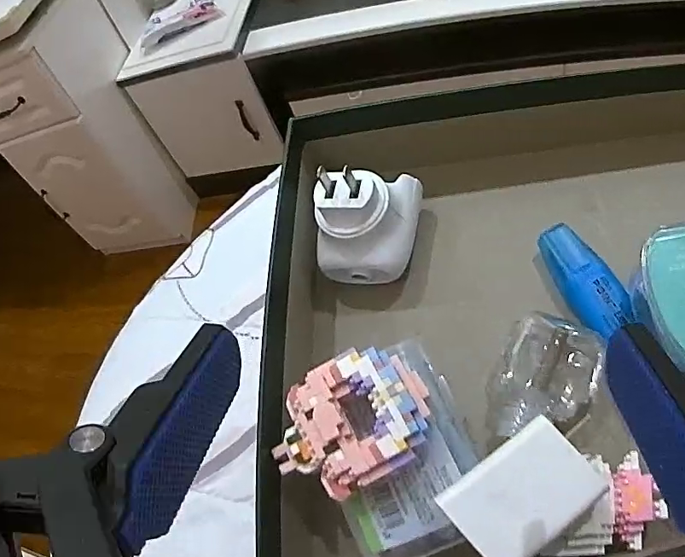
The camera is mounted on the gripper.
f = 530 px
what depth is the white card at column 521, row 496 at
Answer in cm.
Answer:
Maybe 16.0 centimeters.
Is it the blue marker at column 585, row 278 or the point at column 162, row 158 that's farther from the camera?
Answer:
The point at column 162, row 158 is the more distant one.
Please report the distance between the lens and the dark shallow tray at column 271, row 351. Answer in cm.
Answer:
Looks like 21.9 centimeters.
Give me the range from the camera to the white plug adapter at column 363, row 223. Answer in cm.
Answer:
It's roughly 24.1 centimeters from the lens.
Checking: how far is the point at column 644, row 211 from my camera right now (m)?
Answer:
That's 0.248 meters.
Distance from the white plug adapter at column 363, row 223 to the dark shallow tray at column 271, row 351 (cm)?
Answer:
Looks like 7.2 centimeters.
